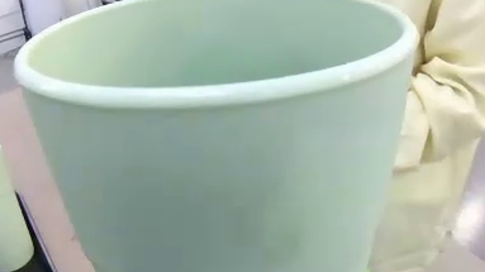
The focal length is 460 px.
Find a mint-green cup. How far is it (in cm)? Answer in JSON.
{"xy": [219, 123], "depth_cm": 6.2}
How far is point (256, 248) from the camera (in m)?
0.075
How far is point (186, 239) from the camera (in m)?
0.074
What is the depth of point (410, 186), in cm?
65.2
